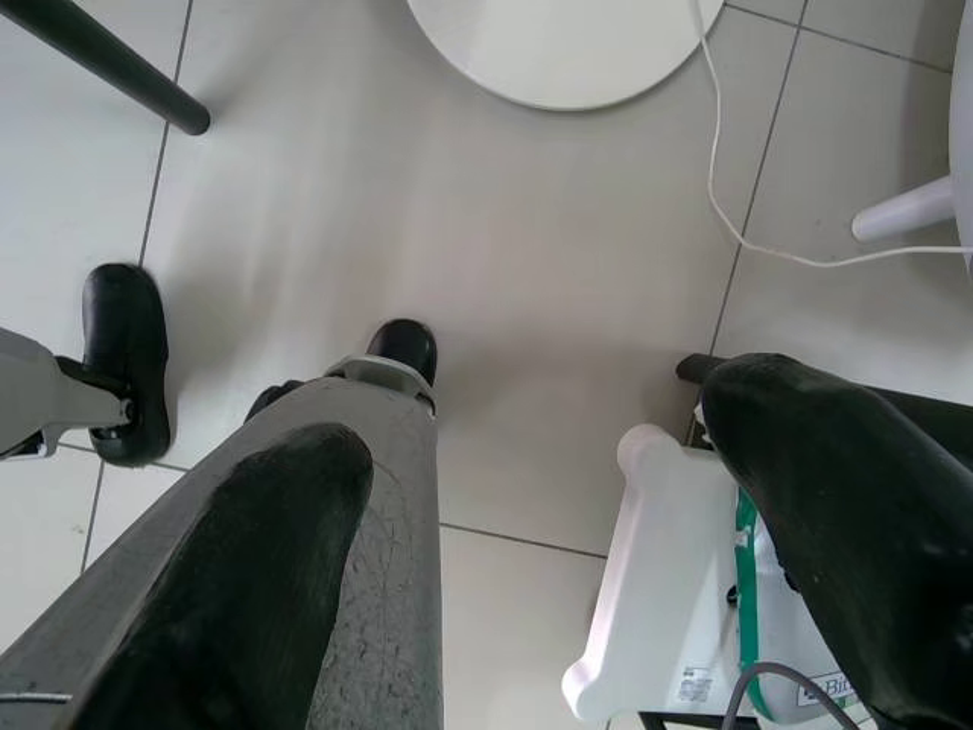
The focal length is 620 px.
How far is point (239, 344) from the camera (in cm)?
59.5
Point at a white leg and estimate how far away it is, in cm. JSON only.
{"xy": [923, 206], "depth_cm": 50.1}
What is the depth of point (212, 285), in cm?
59.2
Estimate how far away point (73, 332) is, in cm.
58.1
